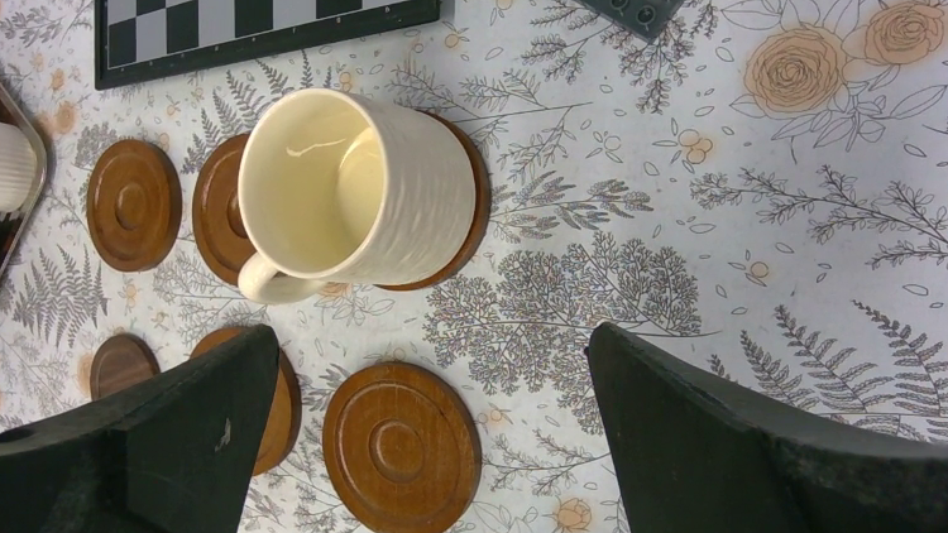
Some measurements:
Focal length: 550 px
To line up with the white cup @ [354, 176], the gripper must shift left.
The along-axis distance from the fingertips to the white cup @ [354, 176] works out to 172 millimetres.
